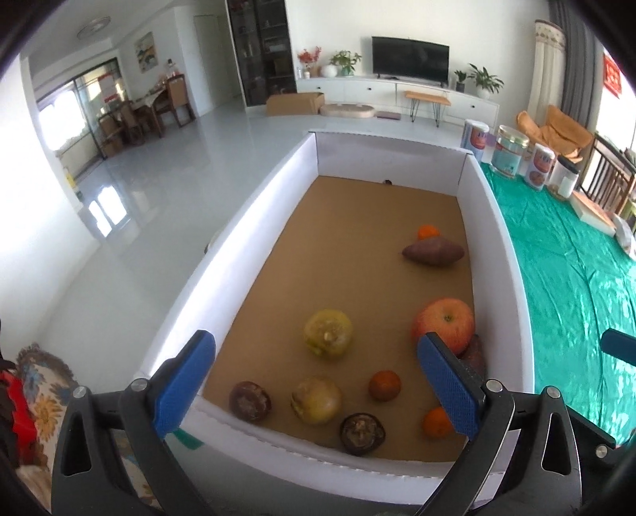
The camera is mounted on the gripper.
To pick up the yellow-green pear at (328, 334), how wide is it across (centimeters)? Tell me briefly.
For the yellow-green pear at (328, 334), the width is 4.4 centimetres.

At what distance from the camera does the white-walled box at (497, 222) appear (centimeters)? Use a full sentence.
From the lens, the white-walled box at (497, 222) is about 21.3 centimetres away.

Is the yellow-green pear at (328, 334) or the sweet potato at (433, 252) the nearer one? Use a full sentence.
Comparing the yellow-green pear at (328, 334) with the sweet potato at (433, 252), the nearer to the camera is the yellow-green pear.

